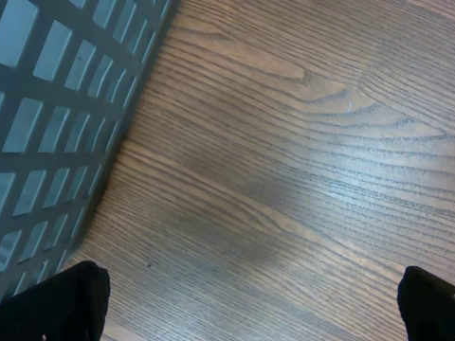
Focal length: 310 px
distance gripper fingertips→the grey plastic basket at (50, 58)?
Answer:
roughly 13.0 cm
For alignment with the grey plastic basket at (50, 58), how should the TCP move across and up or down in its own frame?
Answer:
left 8.9 cm, then up 5.8 cm
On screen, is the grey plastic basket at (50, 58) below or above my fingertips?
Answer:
above
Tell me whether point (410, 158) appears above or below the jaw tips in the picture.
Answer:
above
